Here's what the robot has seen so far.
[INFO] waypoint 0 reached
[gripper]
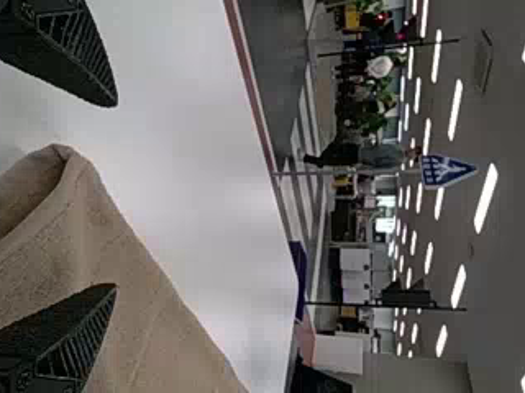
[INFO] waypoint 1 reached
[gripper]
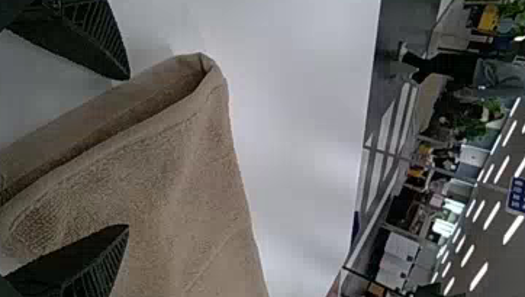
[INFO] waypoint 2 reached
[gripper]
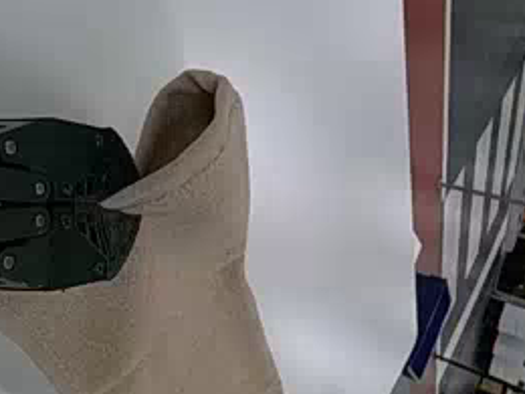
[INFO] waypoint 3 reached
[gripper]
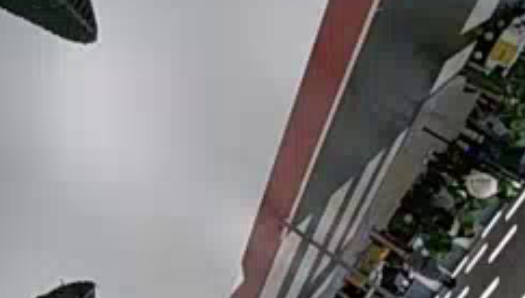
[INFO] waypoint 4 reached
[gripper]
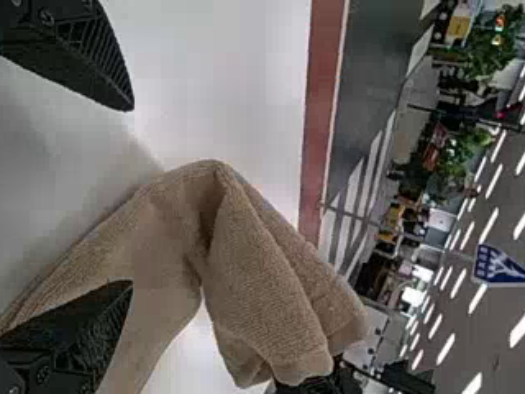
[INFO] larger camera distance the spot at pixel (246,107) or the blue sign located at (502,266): blue sign located at (502,266)
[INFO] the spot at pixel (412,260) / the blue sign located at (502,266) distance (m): 6.6
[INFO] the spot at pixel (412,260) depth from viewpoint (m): 9.2
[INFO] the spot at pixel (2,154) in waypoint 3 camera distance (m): 0.3
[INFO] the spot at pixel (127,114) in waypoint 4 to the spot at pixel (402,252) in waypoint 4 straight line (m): 9.8
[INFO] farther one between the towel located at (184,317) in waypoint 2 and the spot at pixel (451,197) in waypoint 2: spot at pixel (451,197) in waypoint 2
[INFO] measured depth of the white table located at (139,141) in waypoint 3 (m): 0.4
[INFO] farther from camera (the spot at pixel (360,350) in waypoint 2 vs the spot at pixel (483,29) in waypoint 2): spot at pixel (483,29) in waypoint 2
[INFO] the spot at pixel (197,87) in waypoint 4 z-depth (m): 0.3
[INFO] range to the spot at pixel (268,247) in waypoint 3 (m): 4.1
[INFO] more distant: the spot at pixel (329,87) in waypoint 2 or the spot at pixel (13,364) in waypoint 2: spot at pixel (329,87) in waypoint 2
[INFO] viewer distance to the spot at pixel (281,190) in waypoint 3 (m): 3.7
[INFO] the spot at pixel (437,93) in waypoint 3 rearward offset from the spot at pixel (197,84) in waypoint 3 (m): 6.6
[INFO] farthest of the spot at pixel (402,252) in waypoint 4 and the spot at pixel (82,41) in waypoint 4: spot at pixel (402,252) in waypoint 4
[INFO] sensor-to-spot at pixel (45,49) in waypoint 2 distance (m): 0.2
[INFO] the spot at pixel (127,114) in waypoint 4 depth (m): 0.2
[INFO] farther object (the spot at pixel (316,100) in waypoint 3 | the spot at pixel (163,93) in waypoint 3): spot at pixel (316,100) in waypoint 3
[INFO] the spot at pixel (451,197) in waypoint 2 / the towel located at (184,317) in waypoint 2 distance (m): 4.3
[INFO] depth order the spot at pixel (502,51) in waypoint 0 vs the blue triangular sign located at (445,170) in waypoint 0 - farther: spot at pixel (502,51) in waypoint 0
